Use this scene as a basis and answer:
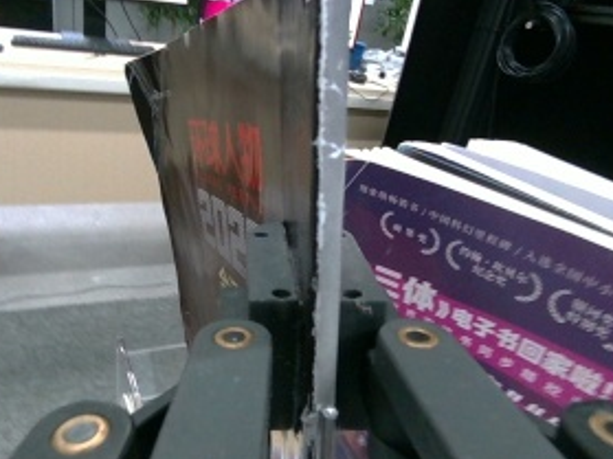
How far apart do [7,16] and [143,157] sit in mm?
2150

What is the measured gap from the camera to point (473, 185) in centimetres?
21.4

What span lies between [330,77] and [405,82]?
4.430ft

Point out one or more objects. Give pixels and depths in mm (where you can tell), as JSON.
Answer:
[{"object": "magazine", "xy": [253, 172]}, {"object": "purple-covered book", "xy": [541, 326], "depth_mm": 198}]

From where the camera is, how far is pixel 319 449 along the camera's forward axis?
81mm

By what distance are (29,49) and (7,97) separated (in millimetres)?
207

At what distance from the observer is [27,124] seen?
3.943ft

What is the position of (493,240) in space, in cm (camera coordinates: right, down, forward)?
(7.5, 0.4, 20.2)

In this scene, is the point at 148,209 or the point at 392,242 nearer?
the point at 392,242

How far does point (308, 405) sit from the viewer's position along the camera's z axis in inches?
3.18

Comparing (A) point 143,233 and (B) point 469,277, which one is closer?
(B) point 469,277

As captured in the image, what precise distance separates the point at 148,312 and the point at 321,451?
1543 millimetres

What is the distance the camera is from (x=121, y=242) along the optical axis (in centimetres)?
185.8

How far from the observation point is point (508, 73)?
1.24 m

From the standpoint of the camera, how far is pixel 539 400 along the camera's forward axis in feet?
0.67

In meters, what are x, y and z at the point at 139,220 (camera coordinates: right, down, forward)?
(-0.740, -0.038, 2.047)

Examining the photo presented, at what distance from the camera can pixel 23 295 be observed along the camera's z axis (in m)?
1.44

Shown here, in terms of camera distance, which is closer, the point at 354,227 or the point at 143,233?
the point at 354,227
